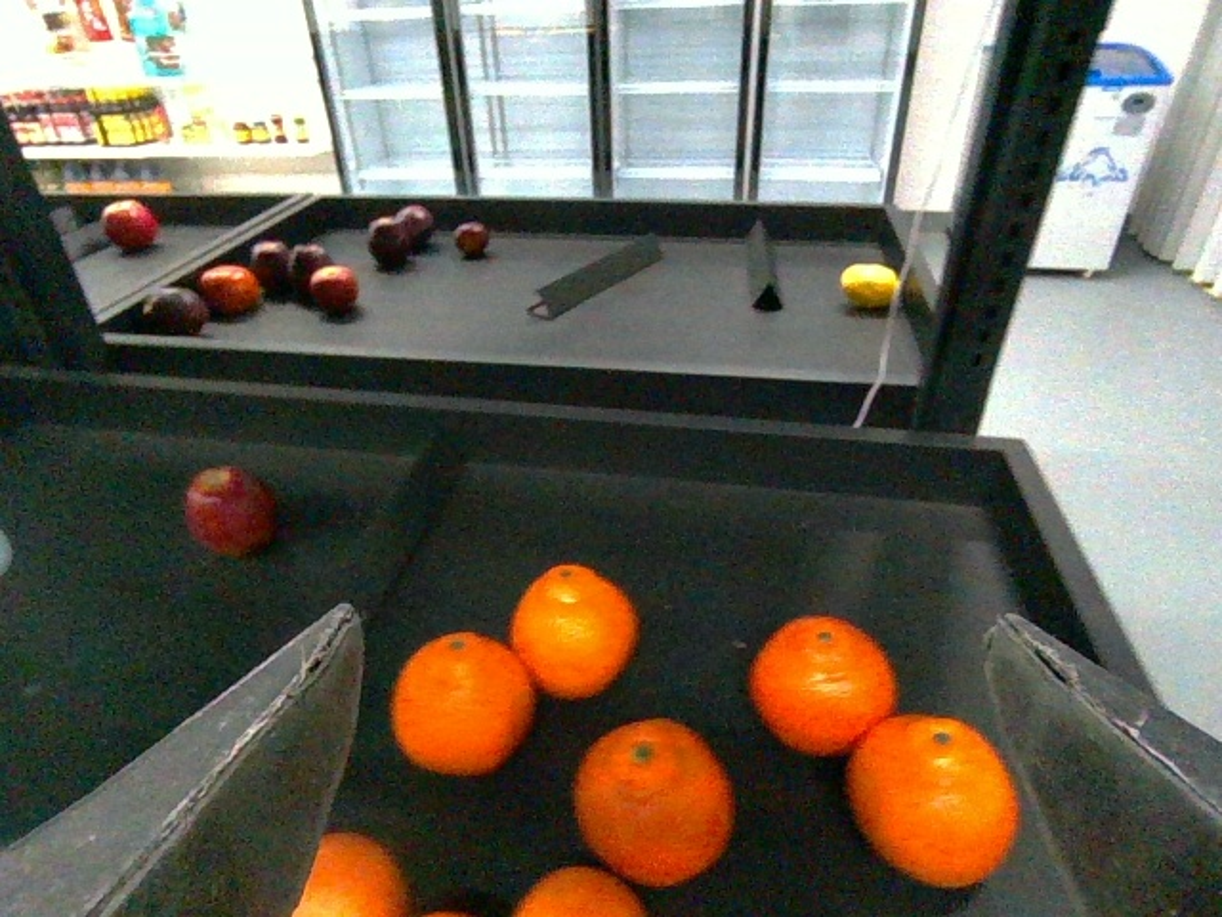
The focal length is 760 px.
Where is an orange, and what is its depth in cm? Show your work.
Position in the image: (653, 799)
Edge pixels: (613, 732), (694, 875)
Size in pixels = sqrt((694 - 613)^2 + (875 - 732)^2) = 164 px
Real size ≈ 8.9 cm
Depth = focal length * real size / size in pixels = 760 * 8.9 / 164 = 41.2 cm
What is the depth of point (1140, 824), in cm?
7.4
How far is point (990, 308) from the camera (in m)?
0.71
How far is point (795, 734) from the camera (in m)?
0.49
